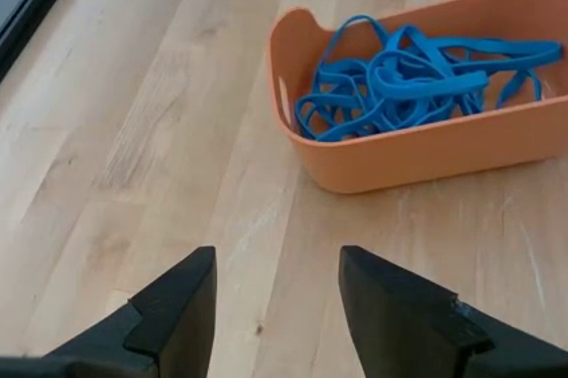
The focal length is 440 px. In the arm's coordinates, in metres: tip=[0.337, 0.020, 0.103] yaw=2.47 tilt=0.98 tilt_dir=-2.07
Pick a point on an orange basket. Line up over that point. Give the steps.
Orange basket: pixel (524, 10)
Going straight down, the gripper lands at: (322, 373)
Offset right in the image ≈ 0.132 m
Offset up in the image ≈ 0.167 m
Image right, in the arm's axes = (cos(yaw), sin(yaw)) = (cos(2.47), sin(2.47)) = (-0.783, 0.622)
Image up, in the arm's axes = (-sin(yaw), cos(yaw)) = (-0.622, -0.783)
Move = offset right × image right + offset up × image up = 0.132 × (-0.783, 0.622) + 0.167 × (-0.622, -0.783) = (-0.207, -0.049) m
Target = tip + move = (0.337, 0.020) + (-0.207, -0.049) = (0.130, -0.029) m
Length of the move = √((-0.207)² + (-0.049)²) = 0.213 m
Already lined up (within 0.02 m)? 0.213 ≥ 0.02, so no
